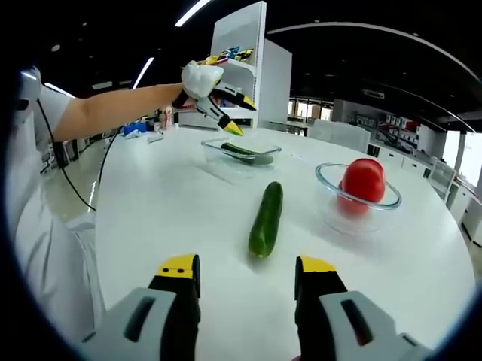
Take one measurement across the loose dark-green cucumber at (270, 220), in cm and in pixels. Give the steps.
Physical size ≈ 2.9 cm
Endpoints: (256, 217), (279, 222)
Size in the image = √((279 - 256)² + (222 - 217)²) = 24 px
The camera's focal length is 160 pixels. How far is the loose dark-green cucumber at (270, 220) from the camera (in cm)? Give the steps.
Depth = focal length · physical size / size in the image = 160 · 2.9 / 24 = 19.3 cm
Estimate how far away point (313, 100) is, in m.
4.906
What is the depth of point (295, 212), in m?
0.248
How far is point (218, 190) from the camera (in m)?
0.299
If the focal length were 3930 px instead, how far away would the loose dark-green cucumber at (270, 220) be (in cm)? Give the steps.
Depth = focal length · physical size / size in the image = 3930 · 2.9 / 24 = 474.9 cm
